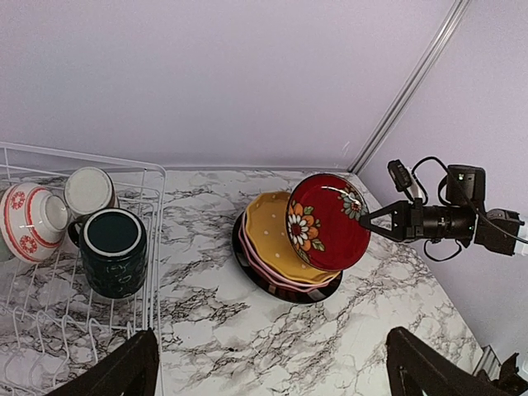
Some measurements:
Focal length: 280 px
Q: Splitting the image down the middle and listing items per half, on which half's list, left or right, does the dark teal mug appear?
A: left
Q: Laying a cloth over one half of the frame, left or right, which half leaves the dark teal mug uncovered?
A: right
